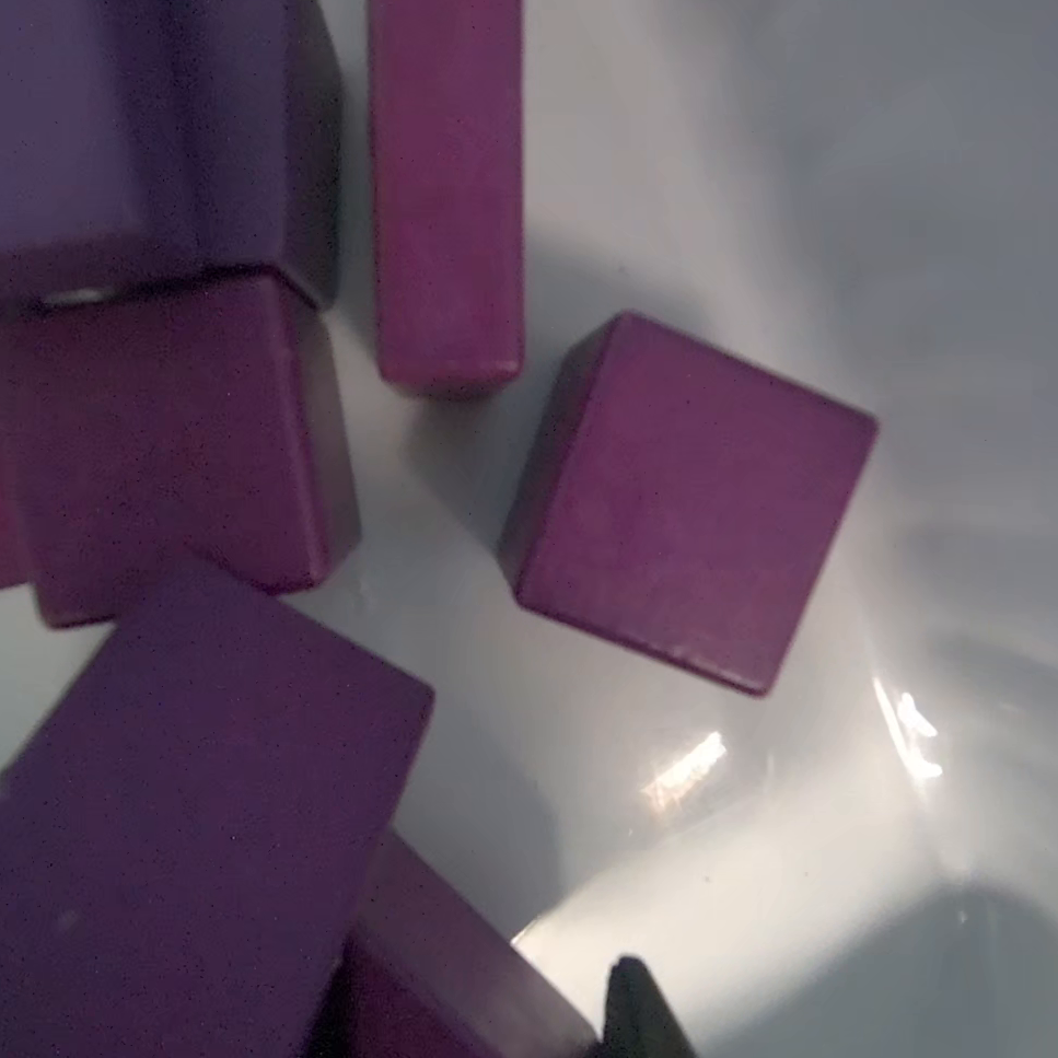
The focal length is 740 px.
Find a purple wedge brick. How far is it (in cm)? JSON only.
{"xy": [445, 22], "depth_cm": 6.7}
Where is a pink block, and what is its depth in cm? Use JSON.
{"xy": [694, 464], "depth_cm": 7.3}
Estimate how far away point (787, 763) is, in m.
0.11
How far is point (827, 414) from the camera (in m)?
0.07
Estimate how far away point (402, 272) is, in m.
0.07
